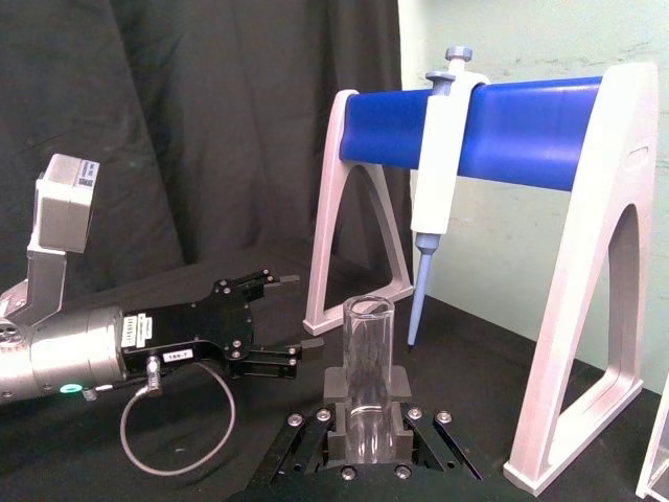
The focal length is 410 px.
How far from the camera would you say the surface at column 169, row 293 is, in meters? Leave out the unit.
0.647
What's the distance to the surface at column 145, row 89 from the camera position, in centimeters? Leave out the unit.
63.2
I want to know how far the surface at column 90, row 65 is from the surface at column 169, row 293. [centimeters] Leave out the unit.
34.5
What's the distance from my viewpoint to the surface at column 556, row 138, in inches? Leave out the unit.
10.3
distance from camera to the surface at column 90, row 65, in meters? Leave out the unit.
0.568
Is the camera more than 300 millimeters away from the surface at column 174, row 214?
yes
